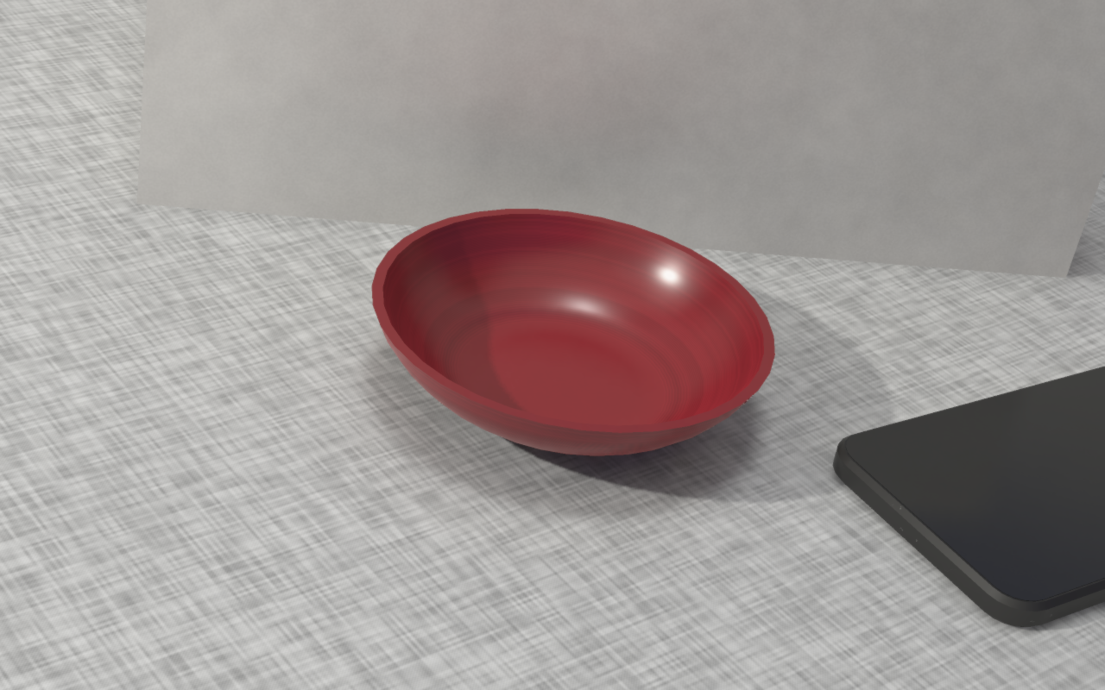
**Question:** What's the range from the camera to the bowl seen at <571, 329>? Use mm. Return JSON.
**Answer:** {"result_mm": 554}

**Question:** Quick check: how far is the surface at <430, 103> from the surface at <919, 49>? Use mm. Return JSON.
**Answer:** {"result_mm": 148}

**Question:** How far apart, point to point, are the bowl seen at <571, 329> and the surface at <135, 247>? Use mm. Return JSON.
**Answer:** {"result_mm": 129}

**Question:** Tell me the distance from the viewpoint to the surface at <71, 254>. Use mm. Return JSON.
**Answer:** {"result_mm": 553}

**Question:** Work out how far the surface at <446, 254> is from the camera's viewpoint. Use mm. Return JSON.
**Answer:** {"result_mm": 548}

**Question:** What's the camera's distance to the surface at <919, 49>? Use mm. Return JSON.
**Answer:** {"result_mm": 584}

